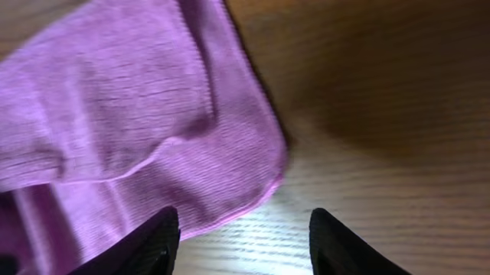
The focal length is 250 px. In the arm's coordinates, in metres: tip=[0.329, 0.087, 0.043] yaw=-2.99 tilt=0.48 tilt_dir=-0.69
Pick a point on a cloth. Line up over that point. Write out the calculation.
Cloth: pixel (142, 133)
Going straight down, the gripper lands at: (274, 187)
Error right in the image ≈ -0.091 m
Error up in the image ≈ 0.031 m
Image right, in the arm's axes = (cos(yaw), sin(yaw)) = (cos(-2.99), sin(-2.99)) = (-0.989, -0.151)
Image up, in the arm's axes = (-sin(yaw), cos(yaw)) = (0.151, -0.989)
Move = error right · image right + error up · image up = -0.091 · (-0.989, -0.151) + 0.031 · (0.151, -0.989) = (0.095, -0.017) m
Target = tip + move = (0.329, 0.087) + (0.095, -0.017) = (0.424, 0.070) m
Length of the move = √(0.095² + (-0.017)²) = 0.097 m
Lined up before the move (within 0.02 m)? 0.097 ≥ 0.02, so no
